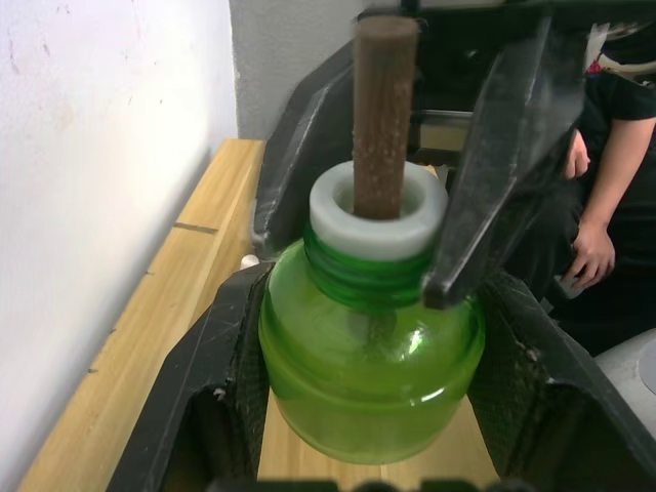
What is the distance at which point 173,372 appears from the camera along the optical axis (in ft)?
0.203

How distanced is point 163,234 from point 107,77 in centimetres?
16.8

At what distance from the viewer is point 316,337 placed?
0.210 feet

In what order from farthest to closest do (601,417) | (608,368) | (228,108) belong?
(228,108)
(608,368)
(601,417)

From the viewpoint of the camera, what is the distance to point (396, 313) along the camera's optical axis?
0.062 metres

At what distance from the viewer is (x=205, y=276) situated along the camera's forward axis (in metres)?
0.355

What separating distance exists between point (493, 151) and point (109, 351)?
30.1 cm

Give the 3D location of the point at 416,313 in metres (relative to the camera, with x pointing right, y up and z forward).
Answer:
(0.014, -0.011, 0.063)

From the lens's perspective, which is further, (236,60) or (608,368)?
(236,60)

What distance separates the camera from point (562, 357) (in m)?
0.061

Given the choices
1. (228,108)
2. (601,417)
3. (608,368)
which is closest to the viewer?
(601,417)

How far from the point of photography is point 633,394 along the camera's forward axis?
0.875ft

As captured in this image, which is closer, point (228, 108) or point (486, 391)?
point (486, 391)

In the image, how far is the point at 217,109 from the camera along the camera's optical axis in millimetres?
593

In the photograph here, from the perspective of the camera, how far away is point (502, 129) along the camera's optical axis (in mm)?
66

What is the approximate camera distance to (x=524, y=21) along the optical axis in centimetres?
8.5

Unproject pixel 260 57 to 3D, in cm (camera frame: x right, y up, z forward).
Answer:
(-10.6, 30.3, 67.0)

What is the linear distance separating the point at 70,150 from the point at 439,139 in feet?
0.821

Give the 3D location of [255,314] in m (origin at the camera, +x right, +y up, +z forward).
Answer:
(-0.012, -0.013, 0.072)

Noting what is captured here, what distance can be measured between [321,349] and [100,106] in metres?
0.300

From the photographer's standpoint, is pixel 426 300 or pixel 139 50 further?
pixel 139 50

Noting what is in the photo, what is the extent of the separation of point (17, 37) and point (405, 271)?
246 mm

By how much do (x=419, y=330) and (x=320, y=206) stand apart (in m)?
0.025
